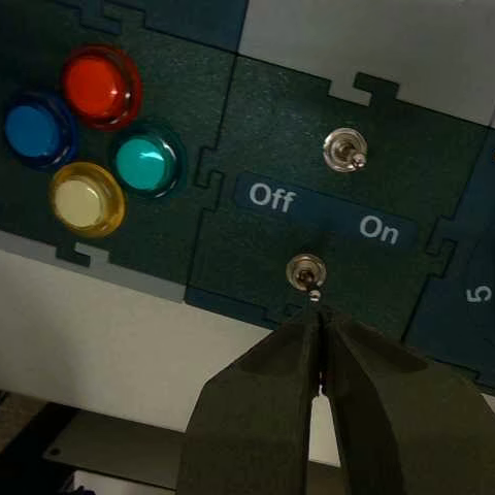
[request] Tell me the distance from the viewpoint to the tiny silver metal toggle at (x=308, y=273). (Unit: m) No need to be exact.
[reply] 0.19 m
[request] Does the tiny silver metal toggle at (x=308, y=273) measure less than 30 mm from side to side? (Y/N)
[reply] Y
